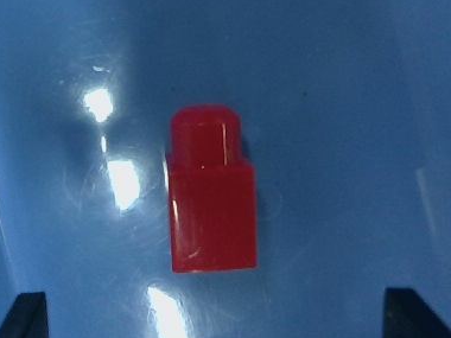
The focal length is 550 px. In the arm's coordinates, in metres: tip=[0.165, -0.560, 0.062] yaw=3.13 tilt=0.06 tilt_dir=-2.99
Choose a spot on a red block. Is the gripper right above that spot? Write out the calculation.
Red block: pixel (213, 203)
Spot straight below the gripper: (199, 256)
Gap right in the picture ≈ 0.006 m
Gap up in the picture ≈ 0.019 m
Picture right, in the arm's axes = (cos(yaw), sin(yaw)) = (cos(3.13), sin(3.13)) = (-1.000, 0.012)
Picture up, in the arm's axes = (-sin(yaw), cos(yaw)) = (-0.012, -1.000)
Move = gap right × picture right + gap up × picture up = 0.006 × (-1.000, 0.012) + 0.019 × (-0.012, -1.000) = (-0.006, -0.019) m
Goal = tip + move = (0.165, -0.560) + (-0.006, -0.019) = (0.159, -0.579) m
Distance to move = √((-0.006)² + (-0.019)²) = 0.01992 m
Lined up (within 0.02 m)? 0.01992 < 0.02, so yes
